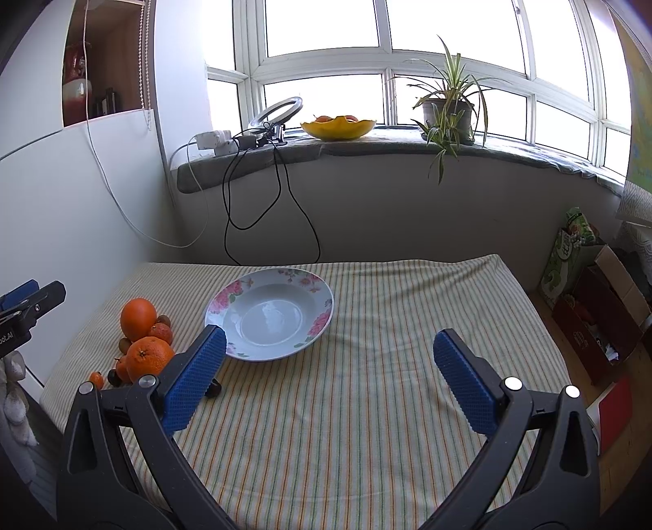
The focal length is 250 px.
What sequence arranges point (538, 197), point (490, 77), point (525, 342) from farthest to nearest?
point (490, 77) → point (538, 197) → point (525, 342)

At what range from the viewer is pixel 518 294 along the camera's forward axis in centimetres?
30.8

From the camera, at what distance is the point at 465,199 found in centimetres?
54.4

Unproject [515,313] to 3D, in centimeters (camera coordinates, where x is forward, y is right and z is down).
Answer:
(28.2, 27.1, 8.0)

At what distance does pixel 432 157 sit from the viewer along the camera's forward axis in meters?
0.506

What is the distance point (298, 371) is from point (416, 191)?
473 mm

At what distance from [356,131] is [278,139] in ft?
0.764

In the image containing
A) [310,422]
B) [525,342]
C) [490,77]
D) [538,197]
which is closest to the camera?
[310,422]

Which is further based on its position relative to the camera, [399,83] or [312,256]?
[399,83]

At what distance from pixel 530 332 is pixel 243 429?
0.372 metres

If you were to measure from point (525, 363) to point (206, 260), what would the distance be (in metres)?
0.809

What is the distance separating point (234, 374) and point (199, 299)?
179mm

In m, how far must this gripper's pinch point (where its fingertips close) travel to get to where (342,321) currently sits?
0.208

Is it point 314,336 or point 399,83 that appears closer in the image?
point 314,336

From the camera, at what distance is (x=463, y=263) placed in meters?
0.402

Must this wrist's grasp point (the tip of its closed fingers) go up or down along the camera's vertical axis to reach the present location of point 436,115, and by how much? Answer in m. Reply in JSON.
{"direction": "up", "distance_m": 0.320}

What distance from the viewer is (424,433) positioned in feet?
0.598

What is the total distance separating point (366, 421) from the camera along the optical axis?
0.204m

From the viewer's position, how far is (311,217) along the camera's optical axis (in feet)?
2.030

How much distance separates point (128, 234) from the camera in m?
0.476

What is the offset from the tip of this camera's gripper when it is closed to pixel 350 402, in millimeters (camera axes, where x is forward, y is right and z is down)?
(96, 22, 111)

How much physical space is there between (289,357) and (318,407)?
7.7cm

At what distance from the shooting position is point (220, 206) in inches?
24.43

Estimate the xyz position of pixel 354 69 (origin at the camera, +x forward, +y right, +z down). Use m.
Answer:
(0.992, 0.131, -0.944)

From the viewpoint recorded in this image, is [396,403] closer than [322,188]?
Yes

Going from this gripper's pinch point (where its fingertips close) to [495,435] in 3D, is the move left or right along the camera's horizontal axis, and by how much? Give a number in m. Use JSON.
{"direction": "right", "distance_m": 0.042}

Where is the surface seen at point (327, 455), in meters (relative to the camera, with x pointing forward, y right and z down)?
(0.176, -0.001, 0.180)
